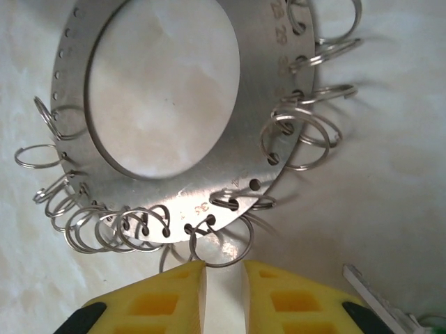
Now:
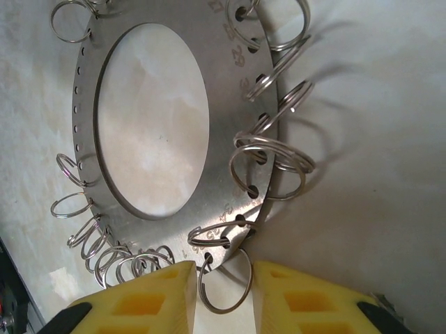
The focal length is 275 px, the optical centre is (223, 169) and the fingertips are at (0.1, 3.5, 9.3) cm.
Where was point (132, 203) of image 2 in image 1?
[118, 161]
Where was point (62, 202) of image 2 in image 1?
[27, 151]
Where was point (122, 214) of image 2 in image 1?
[106, 172]
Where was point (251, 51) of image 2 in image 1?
[296, 34]
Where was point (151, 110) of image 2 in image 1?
[160, 70]
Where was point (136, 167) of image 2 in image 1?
[129, 125]
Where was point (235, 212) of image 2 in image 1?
[250, 177]
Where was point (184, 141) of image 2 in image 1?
[193, 107]
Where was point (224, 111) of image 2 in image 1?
[256, 81]
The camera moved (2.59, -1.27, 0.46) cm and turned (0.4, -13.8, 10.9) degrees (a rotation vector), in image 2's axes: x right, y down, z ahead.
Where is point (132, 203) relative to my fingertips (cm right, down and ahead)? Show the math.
Same point in image 1: (118, 161)
Lens distortion: small
Without the rotation = (118, 161) rotated by (-0.4, 13.8, -10.9) degrees = (189, 176)
Shift in x = 189 - 132 = 57 px
Pixels from centre = 189 - 223 = -34 px
Depth = (focal length × move right - pixels from centre × move ahead) / shift = (275 × 2.59 - (-34) × 0.46) / 57 = (712.25 - (-15.64)) / 57 = 727.89 / 57 = 12.8 cm
Right of the camera = (x - centre x) × depth / focal length = (132 - 223) × 12.8 / 275 = -4.2 cm
Down from the camera = (y - centre y) × depth / focal length = (203 - 169) × 12.8 / 275 = 1.6 cm
Offset = (right, down, depth) - fingertips = (-4.2, 1.6, 12.8) - (0.1, 3.5, 9.3) = (-4.3, -1.9, 3.5) cm
Between the fingers? no
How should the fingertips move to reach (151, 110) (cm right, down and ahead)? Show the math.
Same point in image 1: (160, 70)
Lens distortion: small
Without the rotation = (160, 70) rotated by (-0.4, 13.8, -10.9) degrees = (210, 82)
Shift in x = 210 - 151 = 59 px
Pixels from centre = 210 - 223 = -13 px
Depth = (focal length × move right - pixels from centre × move ahead) / shift = (275 × 2.59 - (-13) × 0.46) / 59 = (712.25 - (-5.98)) / 59 = 718.23 / 59 = 12.2 cm
Right of the camera = (x - centre x) × depth / focal length = (151 - 223) × 12.2 / 275 = -3.2 cm
Down from the camera = (y - centre y) × depth / focal length = (110 - 169) × 12.2 / 275 = -2.6 cm
Offset = (right, down, depth) - fingertips = (-3.2, -2.6, 12.2) - (0.1, 3.5, 9.3) = (-3.3, -6.1, 2.9) cm
Between the fingers? no
